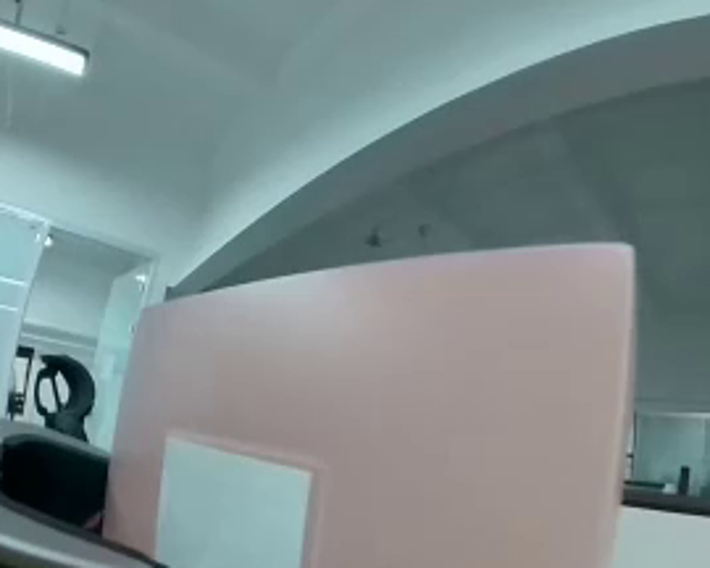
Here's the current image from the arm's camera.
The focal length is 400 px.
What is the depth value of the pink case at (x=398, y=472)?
0.08 m.
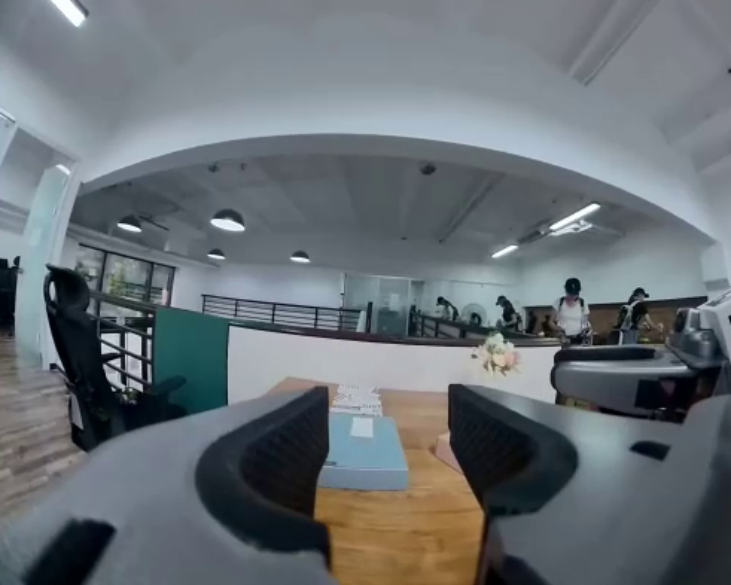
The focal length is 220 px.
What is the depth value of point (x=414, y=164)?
3.23 m.
